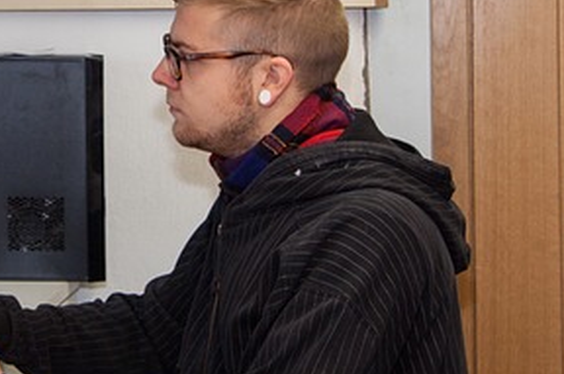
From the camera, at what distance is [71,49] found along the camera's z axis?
8.84 feet

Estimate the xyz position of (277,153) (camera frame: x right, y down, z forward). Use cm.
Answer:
(-1, -4, 184)

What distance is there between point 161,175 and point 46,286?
407 millimetres

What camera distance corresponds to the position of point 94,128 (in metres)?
2.46

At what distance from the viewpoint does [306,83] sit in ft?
6.14

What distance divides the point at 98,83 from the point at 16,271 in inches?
14.0

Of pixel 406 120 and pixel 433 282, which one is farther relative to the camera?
pixel 406 120

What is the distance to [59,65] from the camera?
94.5 inches

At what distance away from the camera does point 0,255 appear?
7.85 feet

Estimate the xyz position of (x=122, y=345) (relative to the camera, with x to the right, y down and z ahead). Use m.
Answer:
(-0.22, 0.22, 2.10)

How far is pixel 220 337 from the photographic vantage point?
1809 millimetres

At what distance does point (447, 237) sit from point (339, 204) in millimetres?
166

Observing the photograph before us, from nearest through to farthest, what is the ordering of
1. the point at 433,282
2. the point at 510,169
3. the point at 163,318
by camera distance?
1. the point at 433,282
2. the point at 163,318
3. the point at 510,169

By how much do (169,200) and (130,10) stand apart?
351 mm

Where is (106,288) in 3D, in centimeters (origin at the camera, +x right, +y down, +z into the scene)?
(-32, 18, 271)

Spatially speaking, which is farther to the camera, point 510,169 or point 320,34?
point 510,169

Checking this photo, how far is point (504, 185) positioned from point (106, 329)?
34.5 inches

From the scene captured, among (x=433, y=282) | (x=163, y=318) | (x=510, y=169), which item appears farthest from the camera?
(x=510, y=169)

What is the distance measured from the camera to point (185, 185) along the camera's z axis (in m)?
2.73

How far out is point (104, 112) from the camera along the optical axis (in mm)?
2694

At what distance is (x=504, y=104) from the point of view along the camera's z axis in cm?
267

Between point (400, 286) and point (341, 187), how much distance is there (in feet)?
0.53

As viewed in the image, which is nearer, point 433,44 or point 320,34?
point 320,34
